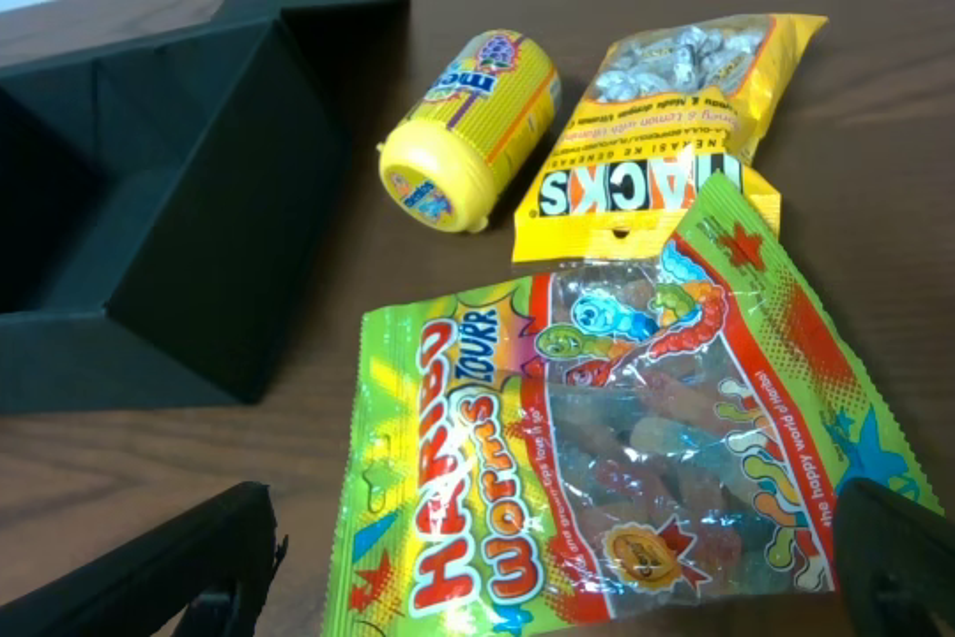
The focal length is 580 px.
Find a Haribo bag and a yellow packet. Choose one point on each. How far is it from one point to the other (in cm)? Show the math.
Haribo bag: pixel (623, 416), depth ≈ 18.9 cm
Yellow packet: pixel (669, 122), depth ≈ 23.3 cm
Gap across the image ≈ 11.4 cm
Depth gap = 23.3 - 18.9 = 4.4 cm
Total distance = sqrt(gap across the image^2 + depth gap^2) = sqrt(11.4^2 + 4.4^2) = 12.2 cm
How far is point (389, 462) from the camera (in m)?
0.21
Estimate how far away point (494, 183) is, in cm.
25.5
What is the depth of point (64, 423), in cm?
27.4
